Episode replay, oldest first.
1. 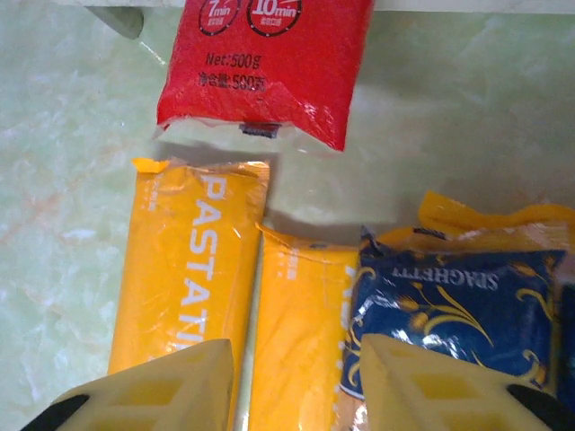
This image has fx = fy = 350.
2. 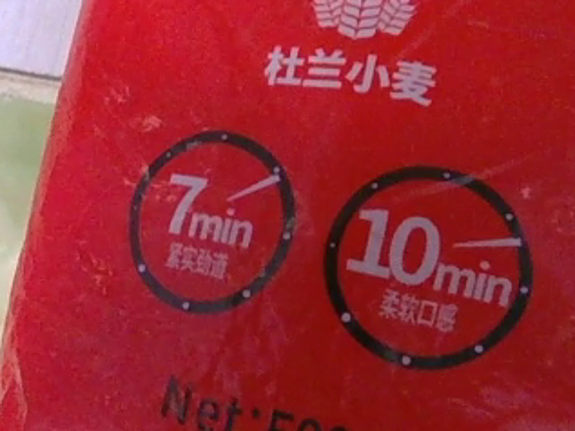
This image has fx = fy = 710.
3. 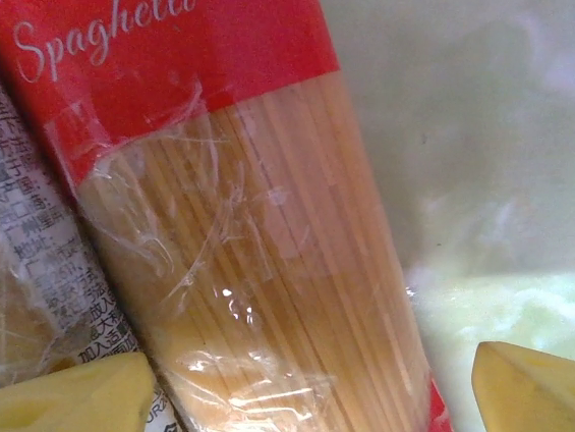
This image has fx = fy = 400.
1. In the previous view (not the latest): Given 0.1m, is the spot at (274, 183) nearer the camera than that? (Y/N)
Y
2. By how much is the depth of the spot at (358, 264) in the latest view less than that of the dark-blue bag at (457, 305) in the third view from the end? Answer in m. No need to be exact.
0.05m
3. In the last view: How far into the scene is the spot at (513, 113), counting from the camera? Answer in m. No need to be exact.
0.10m
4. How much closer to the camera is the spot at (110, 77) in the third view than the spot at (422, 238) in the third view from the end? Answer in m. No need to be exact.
0.08m
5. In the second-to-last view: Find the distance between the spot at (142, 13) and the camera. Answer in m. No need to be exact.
0.09m
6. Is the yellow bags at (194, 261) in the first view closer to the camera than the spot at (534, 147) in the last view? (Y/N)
N
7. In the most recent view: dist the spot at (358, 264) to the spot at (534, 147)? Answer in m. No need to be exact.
0.06m
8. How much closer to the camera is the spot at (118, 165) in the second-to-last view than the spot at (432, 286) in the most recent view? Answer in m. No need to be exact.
0.03m
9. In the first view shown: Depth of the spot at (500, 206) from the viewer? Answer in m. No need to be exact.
0.18m
